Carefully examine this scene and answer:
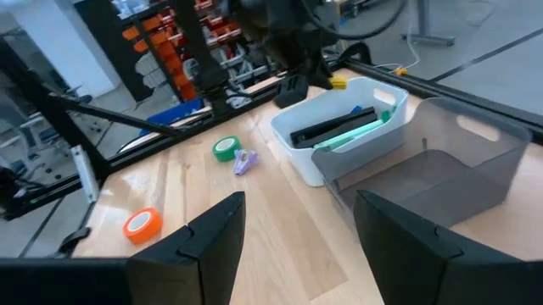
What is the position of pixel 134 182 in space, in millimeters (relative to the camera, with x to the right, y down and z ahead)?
(-332, 67, 657)

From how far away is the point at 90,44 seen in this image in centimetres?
436.2

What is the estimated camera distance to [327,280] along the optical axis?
304mm

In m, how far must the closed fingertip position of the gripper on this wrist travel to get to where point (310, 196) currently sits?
0.315

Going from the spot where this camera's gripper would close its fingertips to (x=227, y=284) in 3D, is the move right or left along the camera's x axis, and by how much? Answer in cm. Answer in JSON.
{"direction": "left", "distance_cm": 2.4}

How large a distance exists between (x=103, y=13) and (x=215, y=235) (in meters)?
4.701

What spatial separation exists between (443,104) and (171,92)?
9.455 feet

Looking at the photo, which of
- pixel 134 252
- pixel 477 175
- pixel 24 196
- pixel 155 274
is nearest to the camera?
pixel 155 274

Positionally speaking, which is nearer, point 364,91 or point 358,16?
point 364,91

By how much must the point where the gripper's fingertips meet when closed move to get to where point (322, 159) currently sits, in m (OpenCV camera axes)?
(0.057, -0.012, 0.262)

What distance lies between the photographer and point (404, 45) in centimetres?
314.7

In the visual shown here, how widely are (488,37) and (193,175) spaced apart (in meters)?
3.241

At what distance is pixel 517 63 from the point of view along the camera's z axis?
6.981 ft

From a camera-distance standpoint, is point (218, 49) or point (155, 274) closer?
point (155, 274)

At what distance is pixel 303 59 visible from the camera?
396 mm

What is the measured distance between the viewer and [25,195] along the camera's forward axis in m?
0.735

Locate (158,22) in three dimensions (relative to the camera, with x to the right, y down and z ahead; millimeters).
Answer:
(-1028, -1190, 2452)

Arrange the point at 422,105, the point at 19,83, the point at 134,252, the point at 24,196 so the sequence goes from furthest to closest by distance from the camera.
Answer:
the point at 24,196 → the point at 19,83 → the point at 134,252 → the point at 422,105

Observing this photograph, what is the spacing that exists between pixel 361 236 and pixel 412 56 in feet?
10.739

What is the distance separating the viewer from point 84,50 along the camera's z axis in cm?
437.9

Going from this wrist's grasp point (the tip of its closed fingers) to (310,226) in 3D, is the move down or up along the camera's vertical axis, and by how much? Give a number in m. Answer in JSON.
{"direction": "down", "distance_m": 0.079}

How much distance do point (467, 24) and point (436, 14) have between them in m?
0.672

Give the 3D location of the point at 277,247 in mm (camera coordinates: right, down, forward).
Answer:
(7, 123, 362)

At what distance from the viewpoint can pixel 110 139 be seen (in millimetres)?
3428

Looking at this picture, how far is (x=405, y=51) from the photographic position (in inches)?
118.25

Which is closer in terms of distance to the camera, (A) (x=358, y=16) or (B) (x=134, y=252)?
(B) (x=134, y=252)

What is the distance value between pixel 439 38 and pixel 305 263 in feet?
10.864
